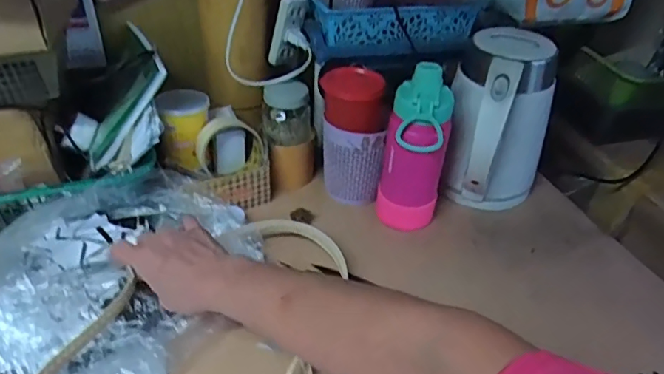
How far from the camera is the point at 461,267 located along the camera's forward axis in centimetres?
65.8

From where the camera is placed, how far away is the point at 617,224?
893 millimetres

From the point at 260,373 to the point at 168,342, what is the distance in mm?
104

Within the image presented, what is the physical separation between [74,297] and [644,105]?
0.94m

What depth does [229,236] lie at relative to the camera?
59.2 centimetres

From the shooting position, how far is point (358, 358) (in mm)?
339

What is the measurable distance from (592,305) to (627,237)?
334 mm

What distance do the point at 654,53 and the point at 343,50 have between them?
1.913 ft

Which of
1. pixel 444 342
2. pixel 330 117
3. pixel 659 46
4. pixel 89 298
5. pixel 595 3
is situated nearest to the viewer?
pixel 444 342

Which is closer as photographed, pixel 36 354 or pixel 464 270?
pixel 36 354

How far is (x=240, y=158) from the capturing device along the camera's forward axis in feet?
2.30

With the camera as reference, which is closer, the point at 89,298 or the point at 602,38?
the point at 89,298

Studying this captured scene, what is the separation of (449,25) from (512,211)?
0.28 metres

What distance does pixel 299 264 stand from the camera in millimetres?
608

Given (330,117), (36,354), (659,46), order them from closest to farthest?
(36,354)
(330,117)
(659,46)

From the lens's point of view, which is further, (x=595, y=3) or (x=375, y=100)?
(x=595, y=3)

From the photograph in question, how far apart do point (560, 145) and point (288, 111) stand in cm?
61.6

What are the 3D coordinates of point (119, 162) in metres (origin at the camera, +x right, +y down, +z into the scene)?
(-0.243, -0.027, 0.582)

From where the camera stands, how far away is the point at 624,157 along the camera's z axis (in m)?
0.85

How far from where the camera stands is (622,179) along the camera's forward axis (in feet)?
2.76

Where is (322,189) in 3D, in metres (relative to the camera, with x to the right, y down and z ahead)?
(-0.014, 0.004, 0.711)

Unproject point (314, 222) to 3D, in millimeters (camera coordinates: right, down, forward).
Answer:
(-23, 46, 670)

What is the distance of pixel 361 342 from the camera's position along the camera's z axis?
33.4 cm
